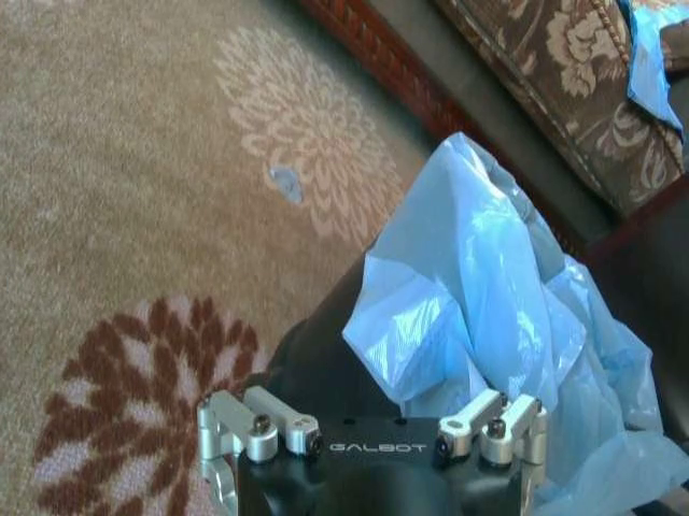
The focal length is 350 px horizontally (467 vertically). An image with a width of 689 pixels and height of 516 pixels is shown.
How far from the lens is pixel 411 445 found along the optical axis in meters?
0.121

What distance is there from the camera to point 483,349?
0.191 metres

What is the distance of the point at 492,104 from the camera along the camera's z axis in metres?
0.862

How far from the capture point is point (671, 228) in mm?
576

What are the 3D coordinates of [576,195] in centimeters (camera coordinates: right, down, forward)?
(68.6, -15.1, 105.4)

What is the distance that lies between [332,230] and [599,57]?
652 millimetres

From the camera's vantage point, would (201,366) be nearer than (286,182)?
Yes

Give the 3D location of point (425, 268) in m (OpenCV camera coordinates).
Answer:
(0.050, 0.003, 0.229)

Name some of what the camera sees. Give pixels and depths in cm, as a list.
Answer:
- bin (323, 360): 32.4 cm

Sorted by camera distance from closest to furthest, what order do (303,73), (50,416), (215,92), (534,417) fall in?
(534,417) → (50,416) → (215,92) → (303,73)

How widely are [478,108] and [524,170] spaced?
23.0 centimetres

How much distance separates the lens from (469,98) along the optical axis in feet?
2.796

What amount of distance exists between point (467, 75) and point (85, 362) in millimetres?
820

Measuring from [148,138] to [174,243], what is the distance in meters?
0.116

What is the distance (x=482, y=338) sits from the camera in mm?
193

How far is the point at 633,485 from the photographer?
0.163 metres

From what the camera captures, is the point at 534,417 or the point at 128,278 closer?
the point at 534,417

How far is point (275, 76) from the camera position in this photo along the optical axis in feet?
2.204
